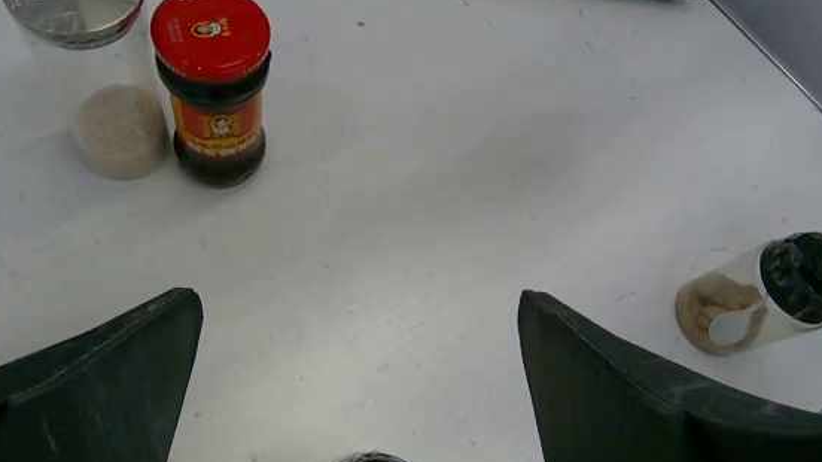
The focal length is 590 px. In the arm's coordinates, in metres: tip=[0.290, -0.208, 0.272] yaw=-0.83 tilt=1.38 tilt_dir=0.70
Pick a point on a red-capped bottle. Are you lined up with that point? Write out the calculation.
Red-capped bottle: pixel (207, 30)
Where the gripper would land if it went straight down: (287, 450)
Error right in the picture ≈ -0.070 m
Error up in the picture ≈ 0.201 m
Picture right, in the arm's axes = (cos(yaw), sin(yaw)) = (cos(-0.83), sin(-0.83)) = (0.675, -0.738)
Picture up, in the arm's axes = (-sin(yaw), cos(yaw)) = (0.738, 0.675)
Move = error right * picture right + error up * picture up = -0.070 * (0.675, -0.738) + 0.201 * (0.738, 0.675) = (0.101, 0.187) m
New position = tip + move = (0.290, -0.208) + (0.101, 0.187) = (0.391, -0.021) m
Distance to move = sqrt(0.101^2 + 0.187^2) = 0.213 m
Lined up (within 0.02 m)? 0.213 >= 0.02, so no
